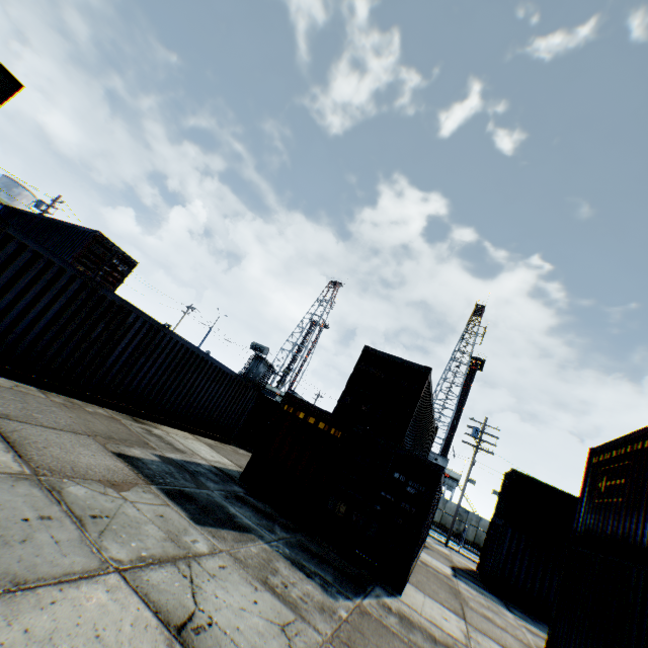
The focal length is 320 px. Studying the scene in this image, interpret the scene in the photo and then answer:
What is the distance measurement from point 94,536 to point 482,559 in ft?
72.4

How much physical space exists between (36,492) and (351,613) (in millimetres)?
4928

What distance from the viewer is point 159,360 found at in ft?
36.3

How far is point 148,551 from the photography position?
3.99m

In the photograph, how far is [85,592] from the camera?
9.51 feet

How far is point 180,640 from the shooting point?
2.94 m

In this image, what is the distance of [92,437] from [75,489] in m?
2.73

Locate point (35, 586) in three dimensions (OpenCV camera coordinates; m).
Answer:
(-2.40, 2.19, 2.70)

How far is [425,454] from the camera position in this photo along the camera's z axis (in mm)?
19359

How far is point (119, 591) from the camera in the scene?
3.12 m

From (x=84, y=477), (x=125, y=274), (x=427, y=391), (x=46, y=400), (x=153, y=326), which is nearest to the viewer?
(x=84, y=477)

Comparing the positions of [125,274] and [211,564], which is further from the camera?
[125,274]

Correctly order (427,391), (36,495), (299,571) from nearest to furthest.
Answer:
(36,495)
(299,571)
(427,391)

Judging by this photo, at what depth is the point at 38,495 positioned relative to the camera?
3.92m

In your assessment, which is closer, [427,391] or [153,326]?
[153,326]

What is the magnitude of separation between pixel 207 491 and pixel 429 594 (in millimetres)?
6651

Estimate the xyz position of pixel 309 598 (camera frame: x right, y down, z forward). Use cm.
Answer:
(-23, 422, 497)

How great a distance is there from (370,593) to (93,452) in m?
6.07

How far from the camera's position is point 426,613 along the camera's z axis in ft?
23.5

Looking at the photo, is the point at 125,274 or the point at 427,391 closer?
the point at 427,391

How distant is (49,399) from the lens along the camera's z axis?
7793 mm

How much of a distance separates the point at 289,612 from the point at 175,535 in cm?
190

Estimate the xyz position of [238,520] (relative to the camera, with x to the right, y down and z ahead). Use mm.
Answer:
(-1738, 4001, 6582)
